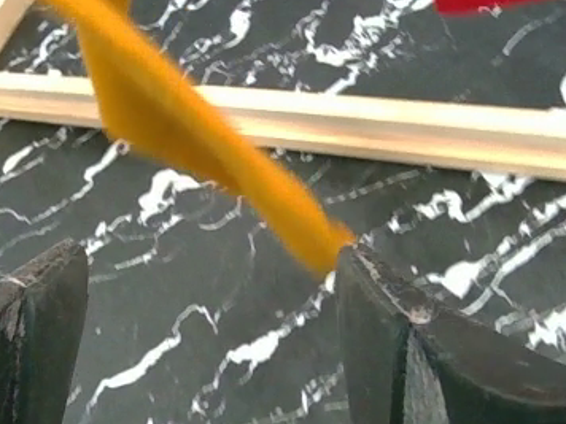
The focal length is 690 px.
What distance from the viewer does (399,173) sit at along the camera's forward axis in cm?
39.1

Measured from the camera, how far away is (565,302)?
33.3 centimetres

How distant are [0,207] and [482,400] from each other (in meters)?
0.457

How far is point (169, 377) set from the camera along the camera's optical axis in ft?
1.220

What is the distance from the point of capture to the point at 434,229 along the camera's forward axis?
1.211 ft

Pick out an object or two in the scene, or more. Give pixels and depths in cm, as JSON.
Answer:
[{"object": "rack", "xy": [522, 129], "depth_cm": 33.1}]

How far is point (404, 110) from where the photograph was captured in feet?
1.167

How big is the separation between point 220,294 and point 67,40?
272 mm

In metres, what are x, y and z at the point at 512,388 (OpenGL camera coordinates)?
(0.023, -0.018, -0.072)

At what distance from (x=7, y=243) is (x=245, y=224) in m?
0.170

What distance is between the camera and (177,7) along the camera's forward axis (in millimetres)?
514

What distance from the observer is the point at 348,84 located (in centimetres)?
43.1

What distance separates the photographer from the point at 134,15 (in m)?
0.524

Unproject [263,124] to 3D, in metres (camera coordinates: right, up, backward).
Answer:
(-0.012, 0.052, -0.407)

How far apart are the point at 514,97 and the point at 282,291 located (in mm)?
170

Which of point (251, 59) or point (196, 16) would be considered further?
point (196, 16)

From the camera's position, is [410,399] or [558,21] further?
[558,21]
